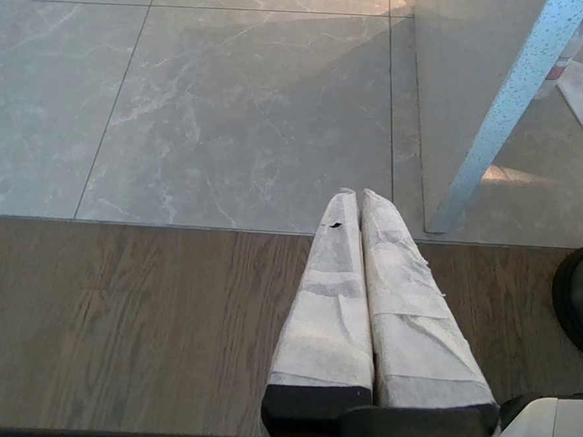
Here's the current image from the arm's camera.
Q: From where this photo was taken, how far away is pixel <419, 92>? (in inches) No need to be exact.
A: 37 inches.
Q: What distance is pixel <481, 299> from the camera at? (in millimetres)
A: 730 millimetres.
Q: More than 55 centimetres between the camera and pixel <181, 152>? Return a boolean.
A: True
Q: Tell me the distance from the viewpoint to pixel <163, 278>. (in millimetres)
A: 772 millimetres.
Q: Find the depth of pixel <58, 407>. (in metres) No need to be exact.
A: 0.68 metres.
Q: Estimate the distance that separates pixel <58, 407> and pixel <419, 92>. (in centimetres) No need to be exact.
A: 90 centimetres.
